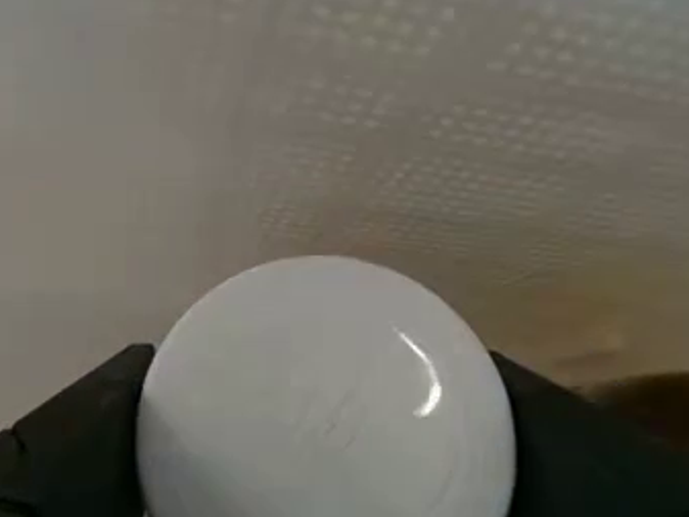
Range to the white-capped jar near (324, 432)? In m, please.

0.084 m

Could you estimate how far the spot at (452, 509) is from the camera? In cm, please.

8.4 cm

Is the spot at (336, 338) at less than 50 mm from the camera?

No

